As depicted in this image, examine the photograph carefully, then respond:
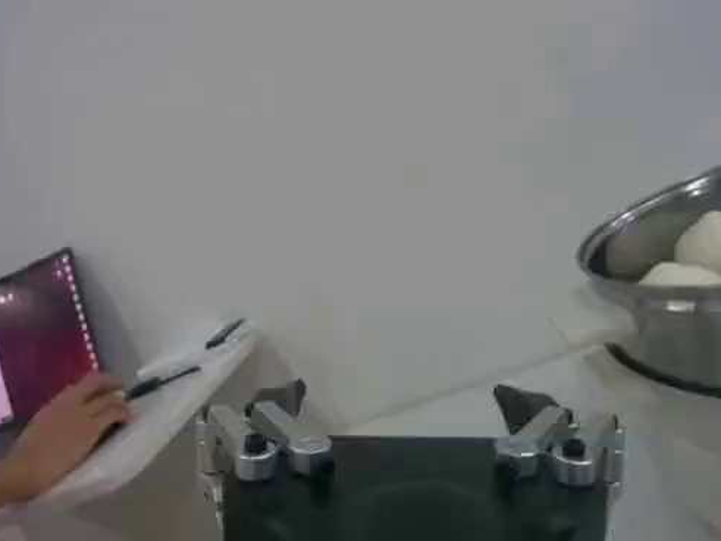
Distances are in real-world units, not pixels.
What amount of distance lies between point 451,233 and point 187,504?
0.673 metres

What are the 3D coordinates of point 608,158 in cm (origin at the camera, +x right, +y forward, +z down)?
(32.7, 62.4, -14.8)

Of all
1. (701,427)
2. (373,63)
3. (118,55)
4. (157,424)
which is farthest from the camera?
(118,55)

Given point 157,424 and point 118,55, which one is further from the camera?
point 118,55

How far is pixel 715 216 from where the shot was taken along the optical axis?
0.404m

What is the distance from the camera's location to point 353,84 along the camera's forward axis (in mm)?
663

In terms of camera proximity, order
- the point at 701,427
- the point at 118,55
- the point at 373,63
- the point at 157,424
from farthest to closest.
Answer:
1. the point at 118,55
2. the point at 373,63
3. the point at 157,424
4. the point at 701,427

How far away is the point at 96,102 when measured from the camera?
2.438 ft

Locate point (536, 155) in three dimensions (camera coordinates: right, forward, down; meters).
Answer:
(0.237, 0.640, -0.155)

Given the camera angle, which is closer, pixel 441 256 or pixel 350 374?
pixel 441 256

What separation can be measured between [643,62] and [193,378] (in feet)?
2.328

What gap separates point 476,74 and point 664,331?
45.0 cm

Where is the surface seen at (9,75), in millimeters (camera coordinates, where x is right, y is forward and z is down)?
(-540, 761, -300)

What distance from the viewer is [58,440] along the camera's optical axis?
1.761 ft

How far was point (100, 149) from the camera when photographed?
761mm

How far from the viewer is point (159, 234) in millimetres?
778

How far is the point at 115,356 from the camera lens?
85.3cm

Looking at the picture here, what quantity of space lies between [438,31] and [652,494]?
22.51 inches

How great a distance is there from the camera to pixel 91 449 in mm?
558

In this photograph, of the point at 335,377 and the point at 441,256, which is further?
the point at 335,377

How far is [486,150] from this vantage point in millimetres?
652

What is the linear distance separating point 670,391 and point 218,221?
2.073 feet

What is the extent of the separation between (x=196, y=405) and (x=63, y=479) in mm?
146
